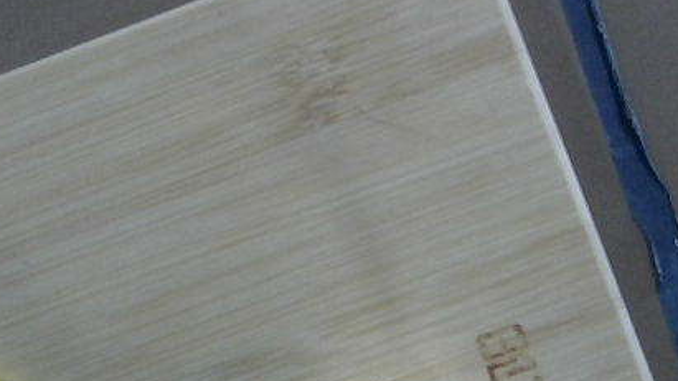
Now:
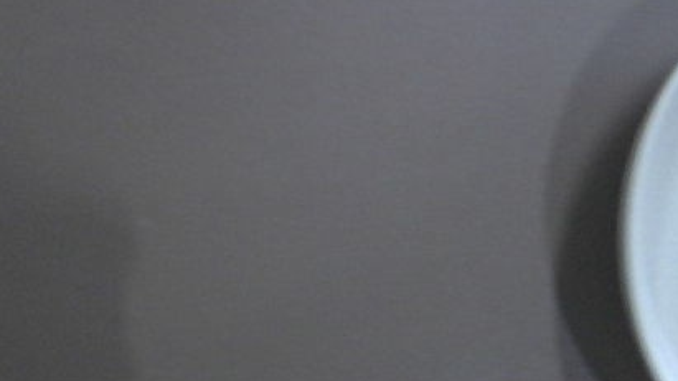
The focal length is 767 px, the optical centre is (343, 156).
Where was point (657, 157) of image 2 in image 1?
out of view
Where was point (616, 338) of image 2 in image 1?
out of view
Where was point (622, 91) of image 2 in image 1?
out of view
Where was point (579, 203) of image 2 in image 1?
out of view
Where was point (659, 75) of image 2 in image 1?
out of view
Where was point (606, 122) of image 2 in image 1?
out of view
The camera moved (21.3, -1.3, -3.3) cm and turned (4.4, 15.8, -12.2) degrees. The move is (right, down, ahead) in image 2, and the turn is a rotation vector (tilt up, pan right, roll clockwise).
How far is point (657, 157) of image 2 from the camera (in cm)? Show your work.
Same point in image 1: out of view, so can't triangulate
Depth by eye ≈ 28.7 cm
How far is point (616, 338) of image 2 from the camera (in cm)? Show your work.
Same point in image 1: out of view, so can't triangulate
Depth by eye ≈ 29.3 cm
